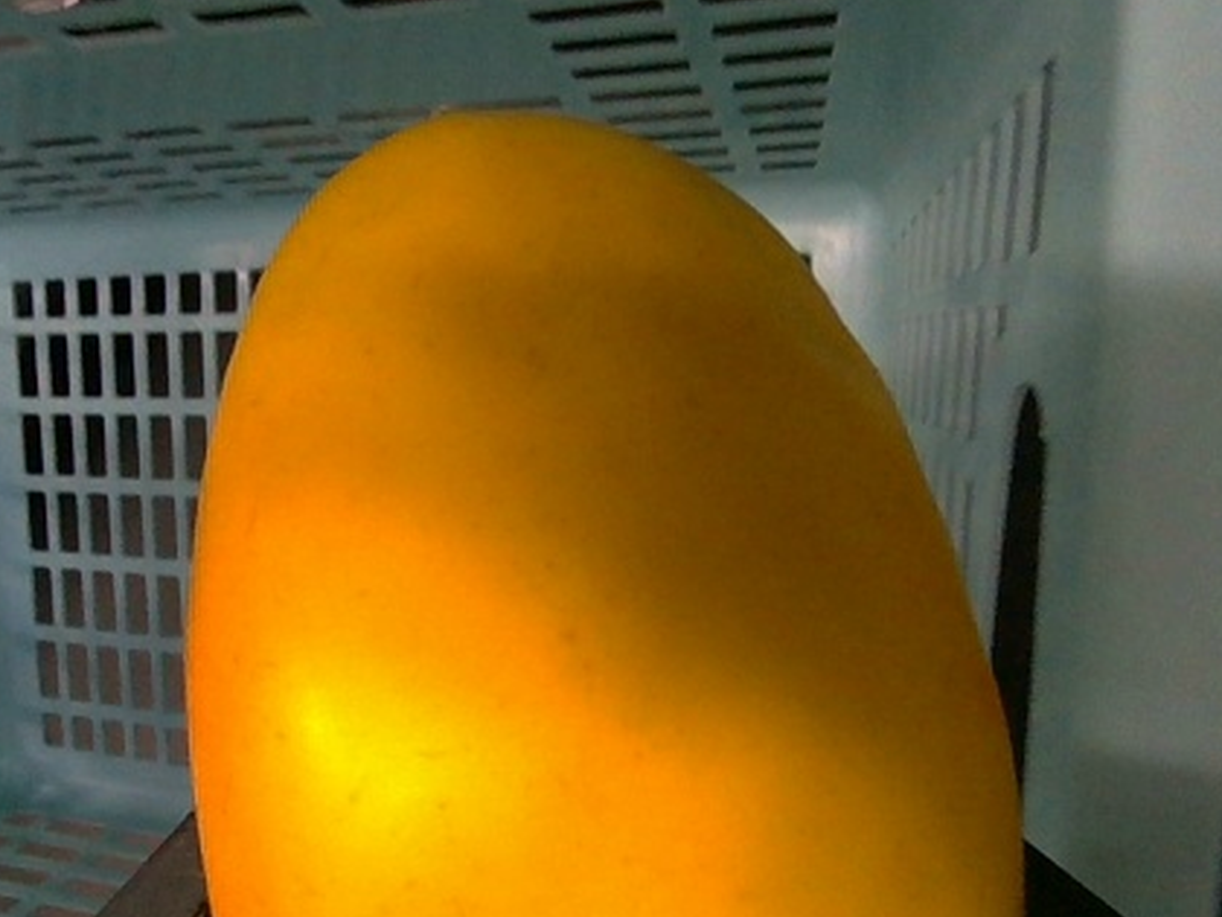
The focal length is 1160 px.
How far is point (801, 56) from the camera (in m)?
0.205
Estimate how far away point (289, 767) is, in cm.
6.5
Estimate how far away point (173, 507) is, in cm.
38.4
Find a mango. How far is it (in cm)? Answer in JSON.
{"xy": [612, 697], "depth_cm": 6.2}
